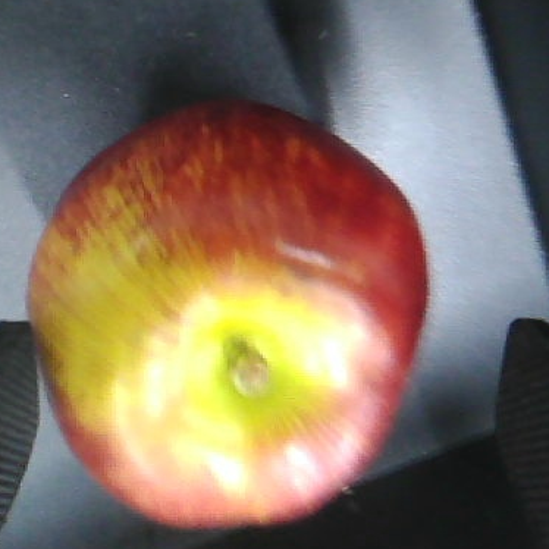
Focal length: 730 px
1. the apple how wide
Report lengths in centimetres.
6.7
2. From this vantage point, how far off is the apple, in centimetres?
11.0
